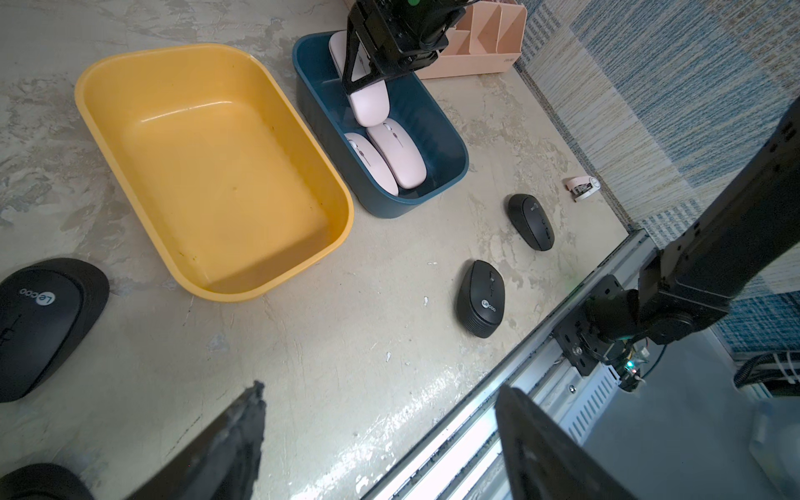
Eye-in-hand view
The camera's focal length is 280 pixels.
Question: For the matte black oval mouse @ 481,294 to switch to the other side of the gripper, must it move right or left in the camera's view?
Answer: left

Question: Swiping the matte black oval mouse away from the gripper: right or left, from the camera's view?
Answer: right

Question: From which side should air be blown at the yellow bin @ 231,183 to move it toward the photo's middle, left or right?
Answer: left

